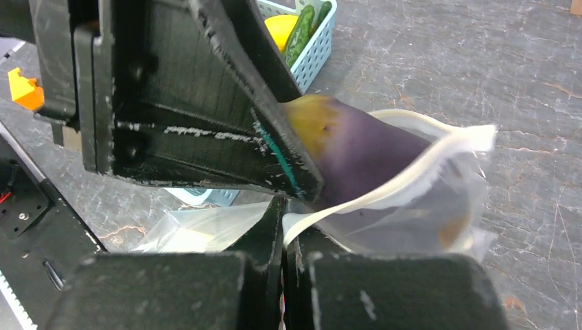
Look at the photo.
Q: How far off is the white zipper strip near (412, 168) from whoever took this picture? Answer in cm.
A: It's 13.3 cm away.
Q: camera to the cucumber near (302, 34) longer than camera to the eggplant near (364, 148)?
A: yes
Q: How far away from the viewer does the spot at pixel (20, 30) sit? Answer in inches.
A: 3.8 in, roughly.
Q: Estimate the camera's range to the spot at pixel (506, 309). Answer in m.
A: 0.299 m, roughly.
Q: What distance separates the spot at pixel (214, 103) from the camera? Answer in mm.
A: Roughly 101 mm.
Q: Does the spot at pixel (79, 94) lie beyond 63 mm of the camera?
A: yes
